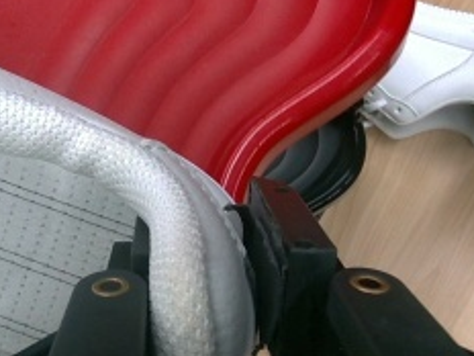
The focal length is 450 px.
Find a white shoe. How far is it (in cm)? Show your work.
Pixel: (458, 84)
Edges: (447, 128), (471, 16)
Size in the image = √((471 - 447)² + (128 - 16)²) = 115 px
Actual size ≈ 10.8 cm
Distance from the camera = focal length · actual size / size in the image = 450 · 10.8 / 115 = 42.3 cm
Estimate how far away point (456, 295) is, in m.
0.444
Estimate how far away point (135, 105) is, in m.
0.225
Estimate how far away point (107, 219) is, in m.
0.148
